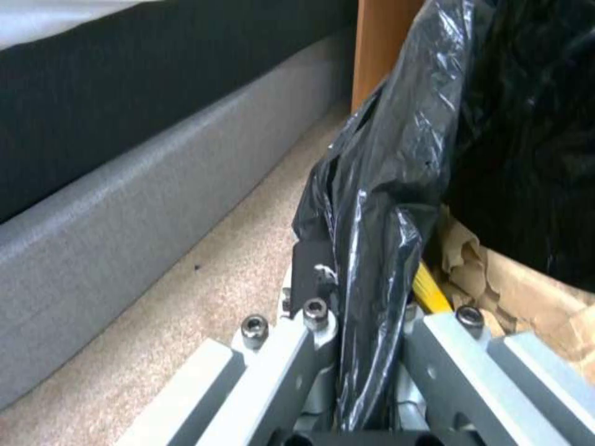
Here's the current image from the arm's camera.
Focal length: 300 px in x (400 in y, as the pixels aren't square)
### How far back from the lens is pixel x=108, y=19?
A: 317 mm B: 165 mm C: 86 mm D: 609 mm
A

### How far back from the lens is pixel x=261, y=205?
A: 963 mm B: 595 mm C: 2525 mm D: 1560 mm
B

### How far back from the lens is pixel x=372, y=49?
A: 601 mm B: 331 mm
A

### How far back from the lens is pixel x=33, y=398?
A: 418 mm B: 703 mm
A

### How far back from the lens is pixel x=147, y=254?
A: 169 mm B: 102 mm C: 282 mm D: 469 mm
D

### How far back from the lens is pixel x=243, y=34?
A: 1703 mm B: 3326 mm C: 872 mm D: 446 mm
D

